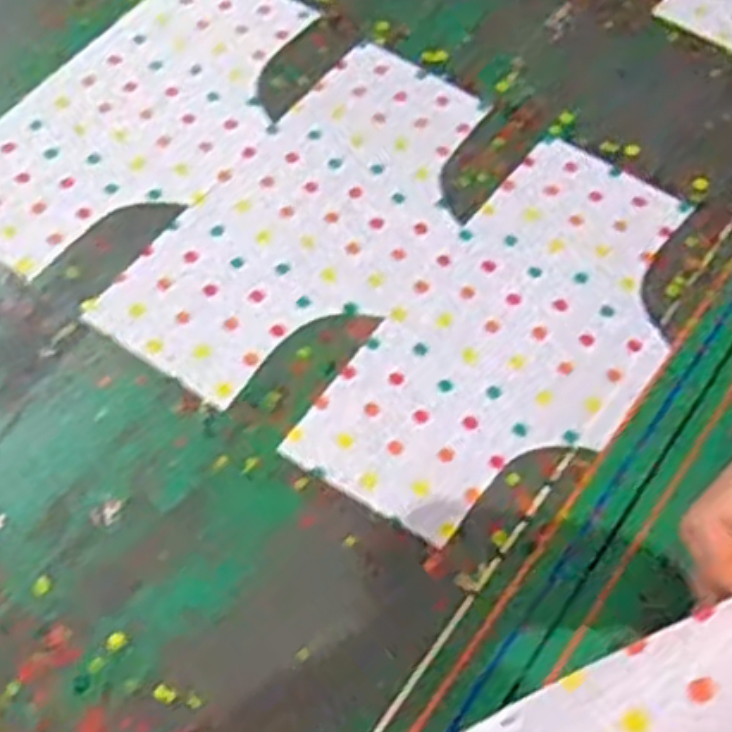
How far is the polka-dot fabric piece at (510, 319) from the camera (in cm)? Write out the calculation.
Opposite edges: (660, 189), (383, 513)
Physical size: about 28.3 cm
Size in pixels = sqrt((660 - 383)^2 + (513 - 189)^2) = 426 px
Focal length: about 1060 px
Distance from the camera = focal length * physical size / size in pixels = 1060 * 28.3 / 426 = 70.4 cm
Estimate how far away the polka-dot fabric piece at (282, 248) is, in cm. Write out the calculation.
Opposite edges: (167, 376), (463, 92)
Physical size: about 28.9 cm
Size in pixels = sqrt((463 - 167)^2 + (376 - 92)^2) = 410 px
Distance from the camera = focal length * physical size / size in pixels = 1060 * 28.9 / 410 = 74.7 cm
